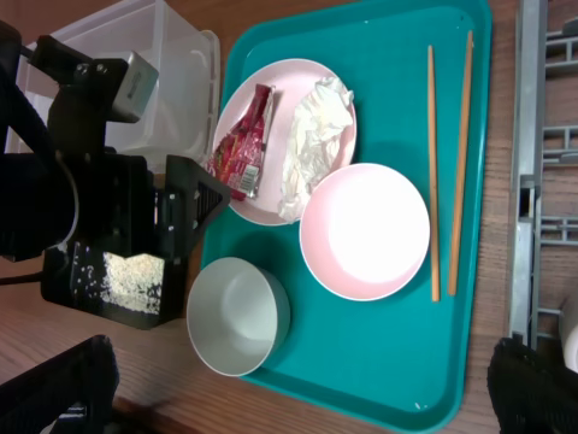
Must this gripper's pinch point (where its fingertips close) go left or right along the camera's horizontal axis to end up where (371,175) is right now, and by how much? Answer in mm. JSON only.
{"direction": "right", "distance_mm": 72}

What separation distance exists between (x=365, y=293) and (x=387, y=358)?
0.071m

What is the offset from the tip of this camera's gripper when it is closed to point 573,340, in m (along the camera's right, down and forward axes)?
(0.153, 0.033, 0.112)

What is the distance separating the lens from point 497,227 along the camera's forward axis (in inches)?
12.76

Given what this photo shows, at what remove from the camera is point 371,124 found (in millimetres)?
393

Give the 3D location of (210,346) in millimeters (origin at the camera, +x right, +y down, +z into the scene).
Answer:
(-86, 141, 429)

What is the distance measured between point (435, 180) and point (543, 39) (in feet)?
0.437

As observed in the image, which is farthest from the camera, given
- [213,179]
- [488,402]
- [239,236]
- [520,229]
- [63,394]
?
[239,236]

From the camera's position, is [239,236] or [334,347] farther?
[239,236]

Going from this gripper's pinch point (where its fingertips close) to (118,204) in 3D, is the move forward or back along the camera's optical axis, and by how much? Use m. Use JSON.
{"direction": "forward", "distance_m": 0.154}

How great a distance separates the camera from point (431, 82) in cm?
36.2

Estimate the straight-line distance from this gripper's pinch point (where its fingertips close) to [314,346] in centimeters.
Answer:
32.3

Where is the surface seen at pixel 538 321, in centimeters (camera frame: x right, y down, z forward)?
(19.5, 8.1, 29.7)

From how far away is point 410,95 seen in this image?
375mm

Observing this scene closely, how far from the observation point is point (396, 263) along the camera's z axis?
358 mm

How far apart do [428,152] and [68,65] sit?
0.294 metres

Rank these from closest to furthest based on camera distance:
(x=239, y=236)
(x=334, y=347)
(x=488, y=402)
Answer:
(x=488, y=402)
(x=334, y=347)
(x=239, y=236)

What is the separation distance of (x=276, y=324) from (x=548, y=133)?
0.287 m

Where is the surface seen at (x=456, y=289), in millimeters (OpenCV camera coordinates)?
(146, 63, 334)

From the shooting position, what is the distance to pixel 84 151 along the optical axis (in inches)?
9.64

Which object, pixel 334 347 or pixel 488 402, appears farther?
pixel 334 347

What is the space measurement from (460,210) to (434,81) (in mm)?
125

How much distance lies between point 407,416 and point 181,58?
449 mm

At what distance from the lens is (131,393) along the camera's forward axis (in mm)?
541

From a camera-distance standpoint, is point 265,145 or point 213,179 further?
point 265,145

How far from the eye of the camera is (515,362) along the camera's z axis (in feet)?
0.271

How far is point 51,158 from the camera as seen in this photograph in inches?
8.78
